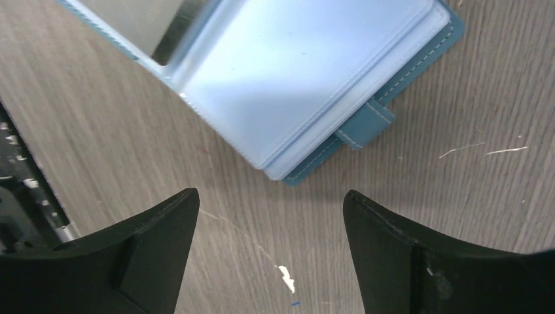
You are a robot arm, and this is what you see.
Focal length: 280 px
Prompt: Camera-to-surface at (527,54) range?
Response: 11.5 centimetres

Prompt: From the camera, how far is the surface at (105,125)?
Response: 15.8 centimetres

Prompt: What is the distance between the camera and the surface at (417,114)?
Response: 13.2 centimetres

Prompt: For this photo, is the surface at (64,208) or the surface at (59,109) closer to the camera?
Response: the surface at (59,109)

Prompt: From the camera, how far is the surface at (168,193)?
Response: 17.5 centimetres

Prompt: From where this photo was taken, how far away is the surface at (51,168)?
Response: 17.8 centimetres

